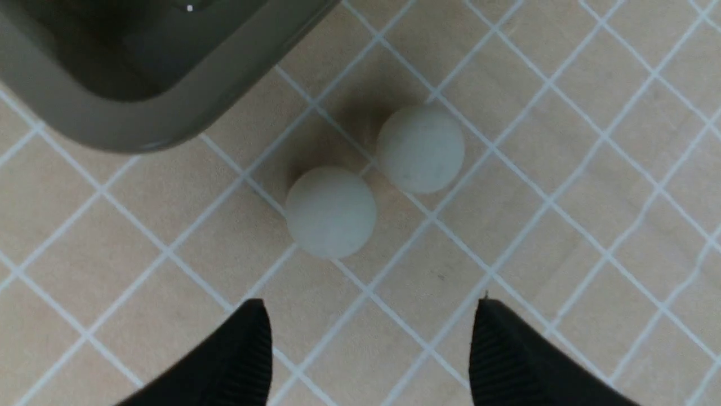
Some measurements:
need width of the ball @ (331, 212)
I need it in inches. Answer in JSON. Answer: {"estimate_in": 1.5}
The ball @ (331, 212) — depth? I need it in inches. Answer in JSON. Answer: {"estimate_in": 8.2}
